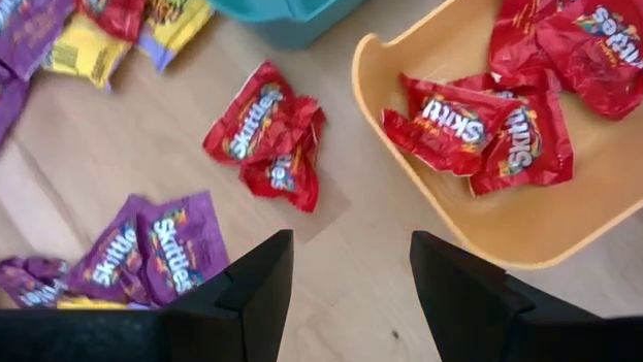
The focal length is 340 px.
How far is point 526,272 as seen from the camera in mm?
229

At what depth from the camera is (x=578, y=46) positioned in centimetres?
20.7

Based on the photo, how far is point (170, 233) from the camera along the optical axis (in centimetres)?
25.2

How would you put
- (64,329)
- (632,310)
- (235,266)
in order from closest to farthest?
(64,329) < (235,266) < (632,310)

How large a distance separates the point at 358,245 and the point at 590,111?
0.18 m

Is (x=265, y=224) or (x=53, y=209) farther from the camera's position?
(x=53, y=209)

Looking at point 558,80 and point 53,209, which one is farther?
point 53,209

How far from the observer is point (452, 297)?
7.9 cm

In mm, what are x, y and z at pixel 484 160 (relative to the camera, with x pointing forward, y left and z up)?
(218, -106, 13)

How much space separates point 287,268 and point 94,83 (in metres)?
0.27

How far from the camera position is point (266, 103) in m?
0.23

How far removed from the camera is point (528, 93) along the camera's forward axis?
22.2 centimetres

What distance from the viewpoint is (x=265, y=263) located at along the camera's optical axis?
0.08 metres

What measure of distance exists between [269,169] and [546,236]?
0.17m

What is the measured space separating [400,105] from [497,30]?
0.08 metres

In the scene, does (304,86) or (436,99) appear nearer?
(436,99)

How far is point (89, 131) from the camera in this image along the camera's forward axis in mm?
276

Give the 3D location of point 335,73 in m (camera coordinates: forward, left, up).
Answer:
(0.250, -0.011, 0.080)

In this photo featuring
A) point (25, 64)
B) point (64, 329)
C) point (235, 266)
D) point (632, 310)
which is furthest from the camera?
point (25, 64)

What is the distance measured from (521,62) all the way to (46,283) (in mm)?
388

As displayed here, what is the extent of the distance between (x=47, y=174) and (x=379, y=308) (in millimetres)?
294

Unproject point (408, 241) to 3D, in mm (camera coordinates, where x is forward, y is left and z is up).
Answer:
(241, -62, -44)

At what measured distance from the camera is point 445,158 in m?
0.20
